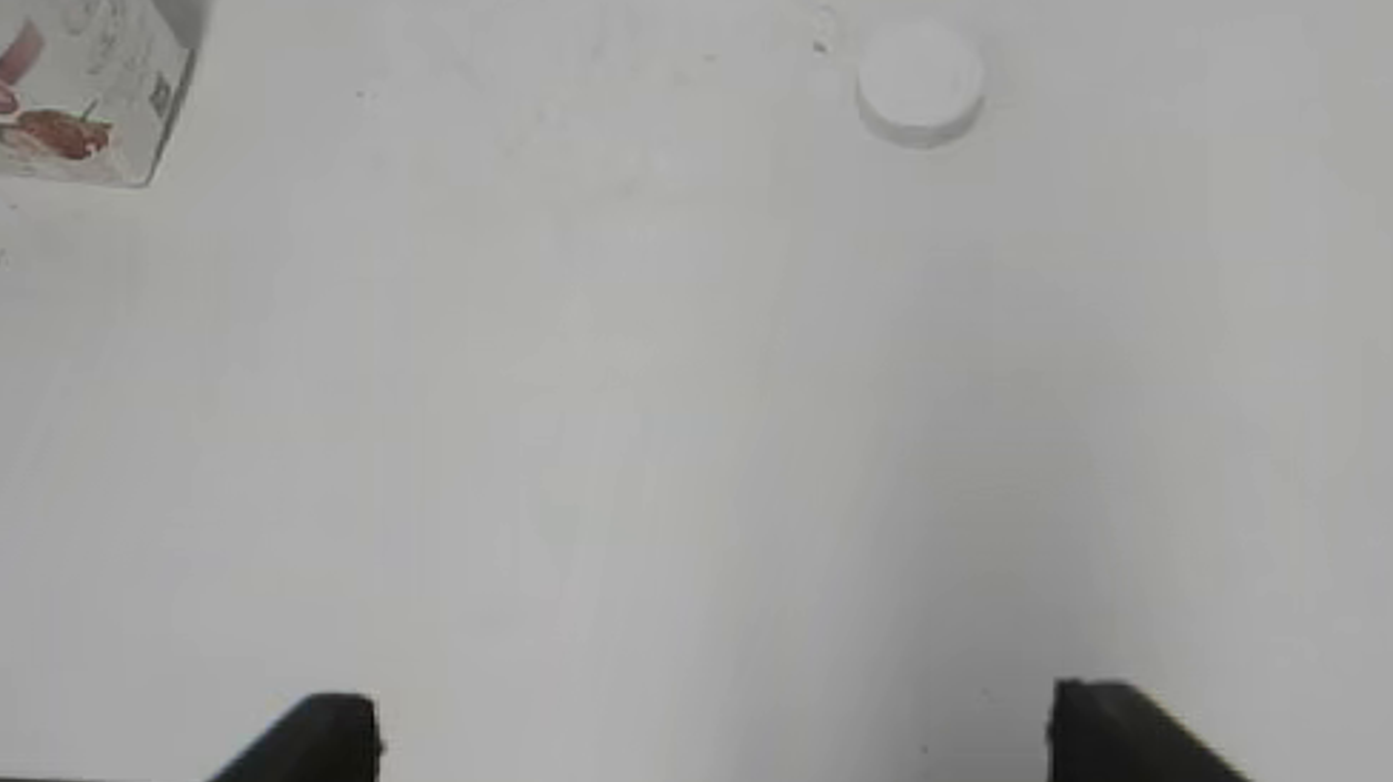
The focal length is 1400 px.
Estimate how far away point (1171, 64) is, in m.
0.44
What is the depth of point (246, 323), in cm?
43.0
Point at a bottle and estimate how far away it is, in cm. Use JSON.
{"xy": [21, 24], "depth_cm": 38.8}
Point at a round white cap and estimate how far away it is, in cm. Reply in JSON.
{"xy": [923, 67], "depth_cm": 44.7}
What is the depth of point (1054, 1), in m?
0.45
